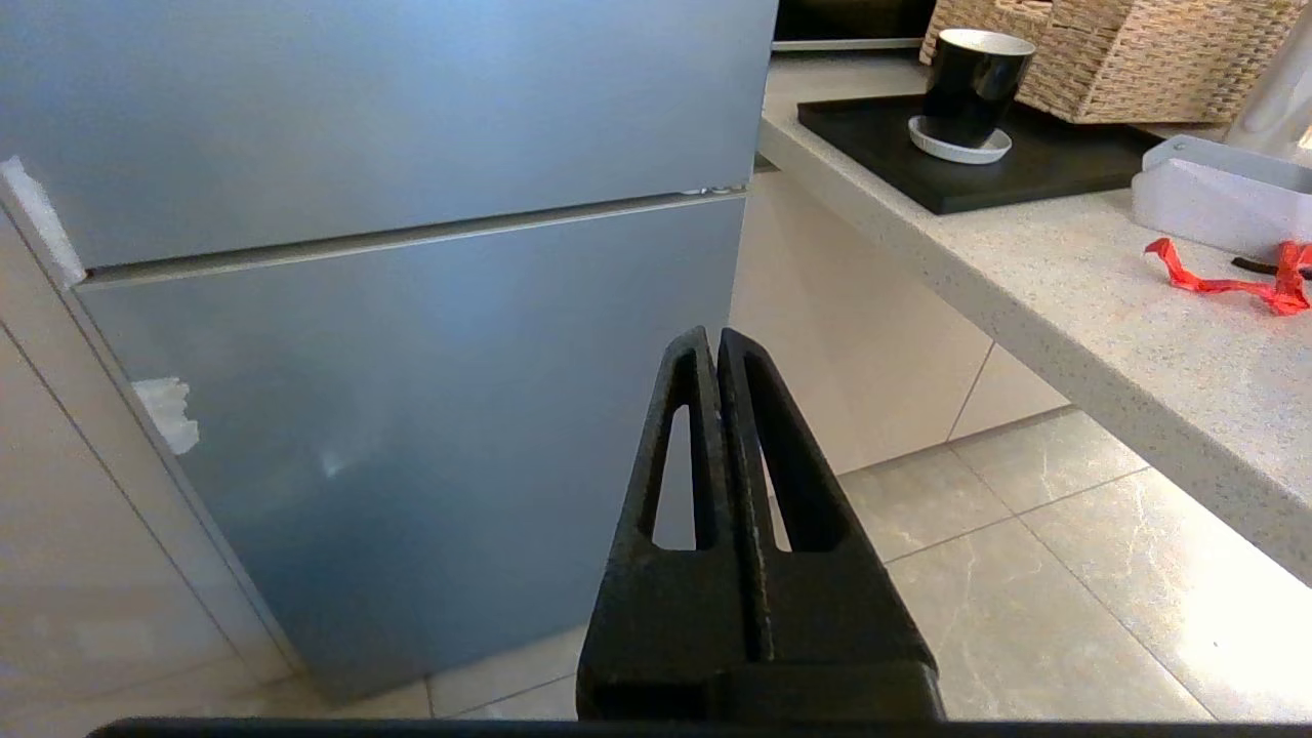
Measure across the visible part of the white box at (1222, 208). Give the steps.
Physical size: about 8.9 cm
Edge pixels: (1211, 247), (1239, 148)
Apparent size = sqrt((1239 - 1211)^2 + (247 - 148)^2) = 103 px
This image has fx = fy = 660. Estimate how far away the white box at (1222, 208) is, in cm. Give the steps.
Depth = focal length * physical size / apparent size = 660 * 8.9 / 103 = 57.0 cm
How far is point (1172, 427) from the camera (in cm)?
37.4
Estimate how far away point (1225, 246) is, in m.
0.54
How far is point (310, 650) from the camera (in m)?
0.82
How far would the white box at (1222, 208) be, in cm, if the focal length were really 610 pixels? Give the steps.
Depth = focal length * physical size / apparent size = 610 * 8.9 / 103 = 52.7 cm
